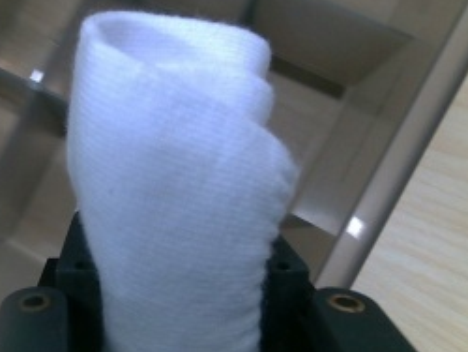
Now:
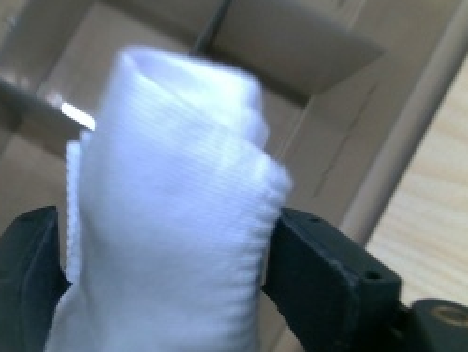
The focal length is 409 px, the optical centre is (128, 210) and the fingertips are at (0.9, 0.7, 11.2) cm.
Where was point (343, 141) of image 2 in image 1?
[370, 126]
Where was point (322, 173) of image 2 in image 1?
[348, 161]
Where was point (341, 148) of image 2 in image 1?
[368, 134]
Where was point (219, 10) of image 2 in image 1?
[247, 9]
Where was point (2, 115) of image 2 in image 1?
[50, 122]
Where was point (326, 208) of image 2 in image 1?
[347, 192]
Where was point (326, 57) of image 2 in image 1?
[355, 48]
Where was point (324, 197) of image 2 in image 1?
[347, 182]
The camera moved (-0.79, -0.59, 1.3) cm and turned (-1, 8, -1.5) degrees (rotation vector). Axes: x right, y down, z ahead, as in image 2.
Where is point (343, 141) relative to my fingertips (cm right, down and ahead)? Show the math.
Same point in image 1: (370, 126)
Lens distortion: small
With the camera's turn undone = (370, 126) rotated by (1, -8, 1.5) degrees = (301, 130)
Disparity in x = 301 - 343 = -42 px
Pixels from centre = 301 - 128 = 173 px
Depth = (focal length * move right - pixels from centre * move ahead) / disparity = (409 * (-0.79) - 173 * 1.3) / (-42) = (-323.11 - 224.9) / (-42) = -548.01 / (-42) = 13.0 cm
Right of the camera = (x - centre x) * depth / focal length = (343 - 128) * 13.0 / 409 = 6.8 cm
Down from the camera = (y - centre y) * depth / focal length = (141 - 210) * 13.0 / 409 = -2.2 cm
Offset = (right, down, depth) - fingertips = (6.8, -2.2, 13.0) - (0.9, 0.7, 11.2) = (5.9, -2.9, 1.8) cm
Between the fingers? no
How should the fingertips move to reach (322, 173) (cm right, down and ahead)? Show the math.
Same point in image 1: (348, 161)
Lens distortion: small
With the camera's turn undone = (348, 161) rotated by (1, -8, 1.5) degrees = (281, 162)
Disparity in x = 281 - 322 = -41 px
Pixels from centre = 281 - 128 = 153 px
Depth = (focal length * move right - pixels from centre * move ahead) / disparity = (409 * (-0.79) - 153 * 1.3) / (-41) = (-323.11 - 198.9) / (-41) = -522.01 / (-41) = 12.7 cm
Right of the camera = (x - centre x) * depth / focal length = (322 - 128) * 12.7 / 409 = 6.0 cm
Down from the camera = (y - centre y) * depth / focal length = (173 - 210) * 12.7 / 409 = -1.1 cm
Offset = (right, down, depth) - fingertips = (6.0, -1.1, 12.7) - (0.9, 0.7, 11.2) = (5.1, -1.8, 1.5) cm
Between the fingers? no
